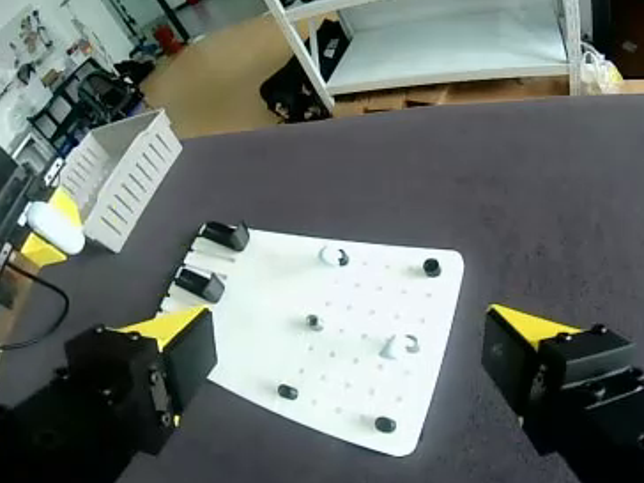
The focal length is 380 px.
Operator: Check whether the distance from the camera to pixel x=75, y=319 is below 100 cm.
Robot: Yes.
Operator: Check whether the distance from the camera to pixel x=147, y=62 is below 300 cm.
Robot: No.
Operator: Check whether the distance from the camera to pixel x=390, y=85 is below 300 cm.
Robot: Yes.
Operator: Check whether the distance from the camera to pixel x=255, y=245 is below 60 cm.
Robot: Yes.
Operator: Check whether the distance from the camera to pixel x=354, y=230 is below 80 cm.
Robot: Yes.
Operator: Check whether the distance from the camera to pixel x=227, y=379 is below 10 cm.
Robot: No.
Operator: Find the real distance, not the image one, between pixel x=147, y=62 and pixel x=255, y=245. Answer in a sentence.
Robot: The distance of pixel x=147, y=62 from pixel x=255, y=245 is about 464 cm.
